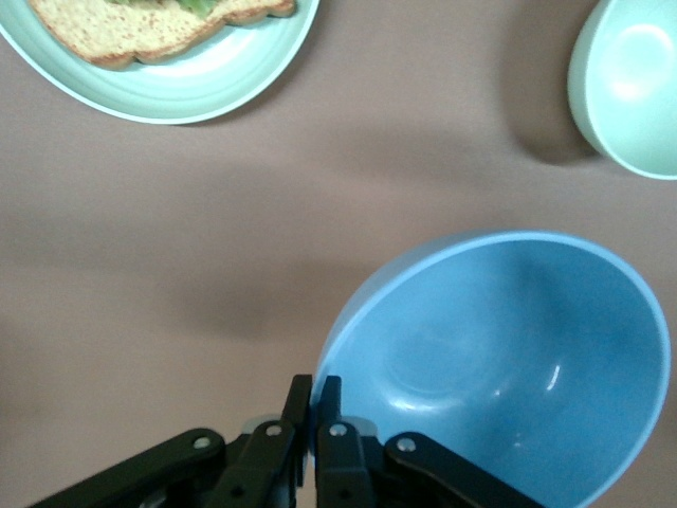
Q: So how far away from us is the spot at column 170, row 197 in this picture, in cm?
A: 29.4 cm
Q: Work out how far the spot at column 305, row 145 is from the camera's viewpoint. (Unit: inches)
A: 11.3 in
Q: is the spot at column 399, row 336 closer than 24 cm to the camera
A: yes
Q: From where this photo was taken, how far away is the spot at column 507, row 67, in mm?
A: 276 mm
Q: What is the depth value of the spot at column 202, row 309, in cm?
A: 32.4 cm
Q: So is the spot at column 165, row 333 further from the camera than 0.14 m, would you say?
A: yes
